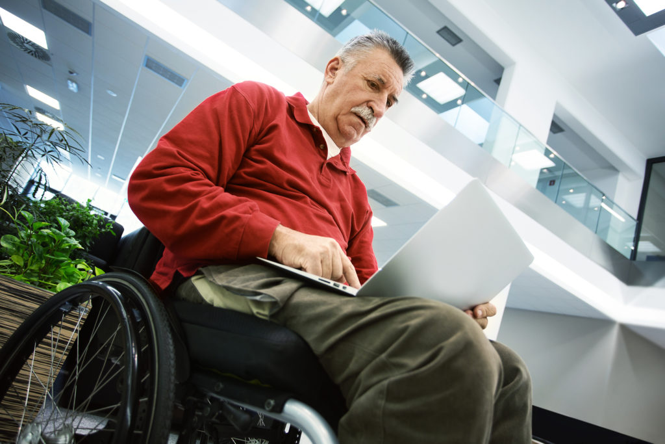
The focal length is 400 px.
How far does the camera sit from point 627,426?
6.92 m

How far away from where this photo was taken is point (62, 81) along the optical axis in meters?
5.88

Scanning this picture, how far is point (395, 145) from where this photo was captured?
185 inches

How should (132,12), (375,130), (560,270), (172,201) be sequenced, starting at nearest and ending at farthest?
(172,201), (132,12), (375,130), (560,270)

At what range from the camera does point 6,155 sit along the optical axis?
1.79 metres

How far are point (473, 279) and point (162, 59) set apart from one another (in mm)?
4504

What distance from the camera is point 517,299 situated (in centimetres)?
798

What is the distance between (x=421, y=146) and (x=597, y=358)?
221 inches

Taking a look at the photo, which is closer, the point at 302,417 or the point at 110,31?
the point at 302,417

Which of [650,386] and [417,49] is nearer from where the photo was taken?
[417,49]

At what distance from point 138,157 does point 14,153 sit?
7485 mm

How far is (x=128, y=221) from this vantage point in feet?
33.5

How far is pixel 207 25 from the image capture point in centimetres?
368

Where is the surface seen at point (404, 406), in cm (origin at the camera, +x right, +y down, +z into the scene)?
(8, 21, 46)

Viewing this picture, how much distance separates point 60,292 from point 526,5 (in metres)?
7.34

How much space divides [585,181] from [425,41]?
142 inches

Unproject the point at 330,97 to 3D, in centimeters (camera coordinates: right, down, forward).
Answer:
(0, -38, 122)

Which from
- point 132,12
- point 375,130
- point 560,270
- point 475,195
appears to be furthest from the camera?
point 560,270

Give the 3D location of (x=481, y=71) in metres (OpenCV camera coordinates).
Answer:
(2.81, -2.84, 7.53)

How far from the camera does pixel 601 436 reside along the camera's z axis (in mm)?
6617

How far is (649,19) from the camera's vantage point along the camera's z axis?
17.5ft

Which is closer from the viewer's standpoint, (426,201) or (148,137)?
(426,201)

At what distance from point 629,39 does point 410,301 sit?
792 centimetres
